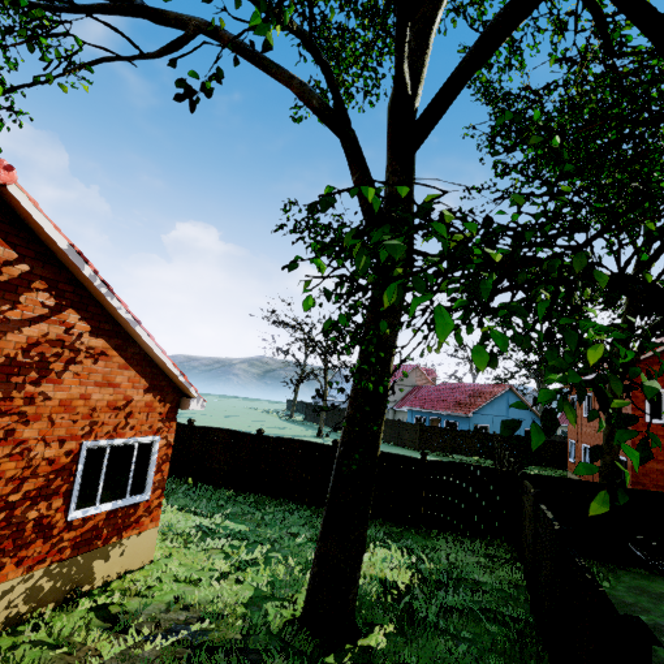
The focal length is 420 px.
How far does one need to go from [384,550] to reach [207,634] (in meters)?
5.51

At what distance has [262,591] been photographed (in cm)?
893

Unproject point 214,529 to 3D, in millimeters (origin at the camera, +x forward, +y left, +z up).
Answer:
(12459, 3405, -5787)

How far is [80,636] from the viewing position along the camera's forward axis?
6983mm

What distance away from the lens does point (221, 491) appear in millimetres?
16036

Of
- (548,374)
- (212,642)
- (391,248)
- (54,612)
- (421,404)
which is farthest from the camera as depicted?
(421,404)

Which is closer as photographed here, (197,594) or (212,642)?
(212,642)

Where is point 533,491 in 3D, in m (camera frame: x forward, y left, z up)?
(9.40, -4.68, -3.69)

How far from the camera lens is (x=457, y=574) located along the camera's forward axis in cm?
1069

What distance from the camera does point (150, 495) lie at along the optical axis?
385 inches

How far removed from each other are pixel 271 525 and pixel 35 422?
8155mm

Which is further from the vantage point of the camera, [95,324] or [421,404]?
[421,404]

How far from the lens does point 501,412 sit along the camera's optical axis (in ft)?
133

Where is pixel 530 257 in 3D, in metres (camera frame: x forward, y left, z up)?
(5.86, -2.89, 1.08)

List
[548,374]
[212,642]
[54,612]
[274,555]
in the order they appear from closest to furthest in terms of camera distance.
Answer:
1. [548,374]
2. [212,642]
3. [54,612]
4. [274,555]

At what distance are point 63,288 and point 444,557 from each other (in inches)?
437

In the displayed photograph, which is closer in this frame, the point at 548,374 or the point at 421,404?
the point at 548,374

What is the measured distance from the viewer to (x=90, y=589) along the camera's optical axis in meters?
8.43

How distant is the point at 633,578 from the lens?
11.4 meters

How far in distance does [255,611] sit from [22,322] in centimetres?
665

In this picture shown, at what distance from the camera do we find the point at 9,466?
691 centimetres

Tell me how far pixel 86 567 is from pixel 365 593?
556 cm

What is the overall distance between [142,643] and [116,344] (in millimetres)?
5237
